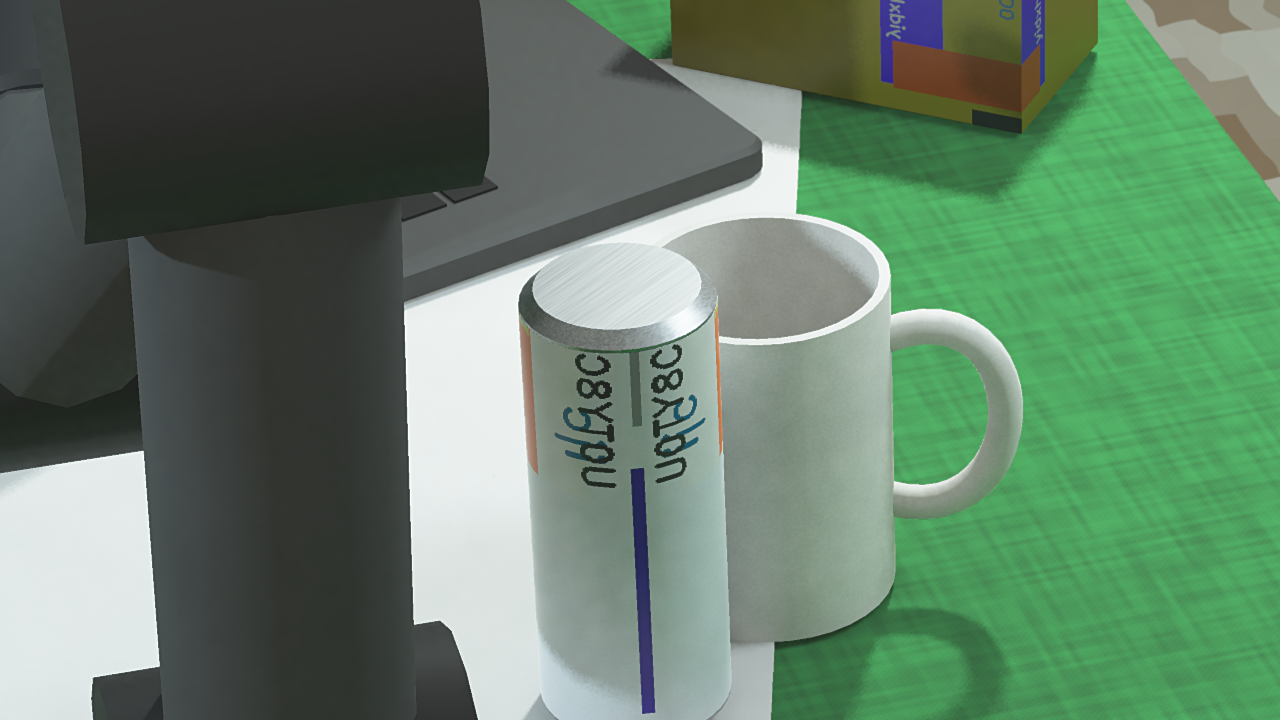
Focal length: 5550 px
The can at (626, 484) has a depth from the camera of 1.5 meters.
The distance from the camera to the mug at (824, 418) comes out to 1.5 meters.
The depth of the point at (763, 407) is 1.5 meters.
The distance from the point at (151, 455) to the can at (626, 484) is 0.3 meters.
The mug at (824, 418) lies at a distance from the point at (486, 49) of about 0.4 meters.
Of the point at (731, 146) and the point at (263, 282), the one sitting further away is the point at (731, 146).
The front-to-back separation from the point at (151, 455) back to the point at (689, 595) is 0.3 meters.
